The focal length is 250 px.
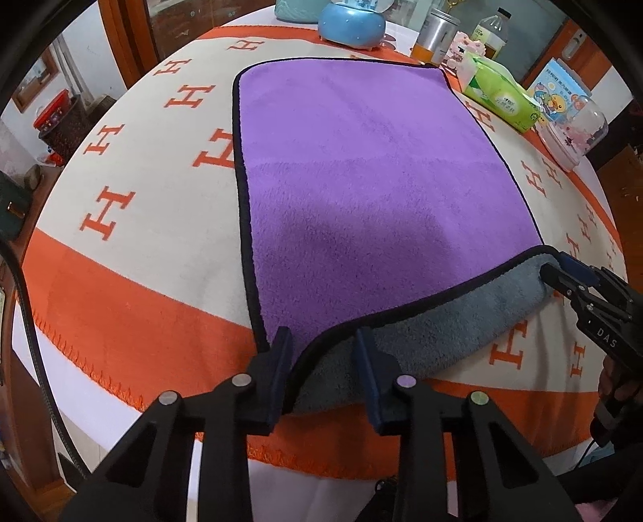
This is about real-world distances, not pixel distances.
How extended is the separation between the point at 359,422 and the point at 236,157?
0.646 feet

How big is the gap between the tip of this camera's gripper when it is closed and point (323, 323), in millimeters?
8

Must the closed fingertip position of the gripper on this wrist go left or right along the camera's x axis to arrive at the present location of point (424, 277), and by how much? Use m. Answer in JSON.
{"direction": "right", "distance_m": 0.069}

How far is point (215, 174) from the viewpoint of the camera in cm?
16.0

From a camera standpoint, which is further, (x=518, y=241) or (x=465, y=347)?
(x=518, y=241)

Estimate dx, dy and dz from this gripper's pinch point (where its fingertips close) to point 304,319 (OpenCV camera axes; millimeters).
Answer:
(-8, -8, 5)

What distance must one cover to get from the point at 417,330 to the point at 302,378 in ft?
0.235

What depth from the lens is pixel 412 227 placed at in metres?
0.162

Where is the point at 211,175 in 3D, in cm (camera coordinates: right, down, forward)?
(-8.0, -7.1, 15.9)

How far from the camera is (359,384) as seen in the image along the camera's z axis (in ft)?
0.375

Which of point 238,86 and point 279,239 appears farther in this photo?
point 238,86

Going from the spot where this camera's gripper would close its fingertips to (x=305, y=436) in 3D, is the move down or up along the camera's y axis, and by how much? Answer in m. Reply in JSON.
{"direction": "down", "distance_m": 0.060}

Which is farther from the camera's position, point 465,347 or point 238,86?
point 238,86

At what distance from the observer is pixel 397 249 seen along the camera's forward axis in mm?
155

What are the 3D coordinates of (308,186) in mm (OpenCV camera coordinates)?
(-8, -58, 160)

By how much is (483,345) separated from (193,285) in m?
0.195

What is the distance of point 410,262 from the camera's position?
0.154m

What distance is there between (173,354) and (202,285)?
0.154ft

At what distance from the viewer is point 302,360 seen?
0.107 meters

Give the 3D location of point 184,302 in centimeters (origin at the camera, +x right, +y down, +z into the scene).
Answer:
(-8.2, 1.8, 13.3)

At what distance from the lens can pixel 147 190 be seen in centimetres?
15.0

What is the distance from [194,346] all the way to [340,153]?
0.166m

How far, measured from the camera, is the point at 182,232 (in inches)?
5.69

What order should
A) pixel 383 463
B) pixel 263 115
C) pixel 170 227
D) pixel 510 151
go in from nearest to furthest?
pixel 383 463
pixel 170 227
pixel 263 115
pixel 510 151

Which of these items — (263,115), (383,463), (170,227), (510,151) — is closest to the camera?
(383,463)

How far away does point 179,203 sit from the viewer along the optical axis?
5.91 inches

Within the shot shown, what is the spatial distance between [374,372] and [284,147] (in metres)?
0.162
